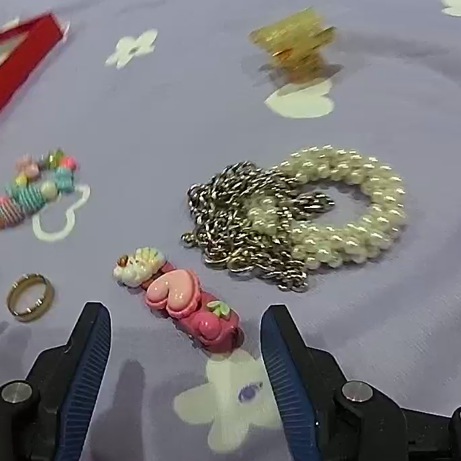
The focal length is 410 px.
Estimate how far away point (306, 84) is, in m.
0.213
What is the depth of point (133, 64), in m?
0.284
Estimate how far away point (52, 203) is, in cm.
22.1
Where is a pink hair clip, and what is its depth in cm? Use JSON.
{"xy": [204, 317], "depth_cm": 13.4}
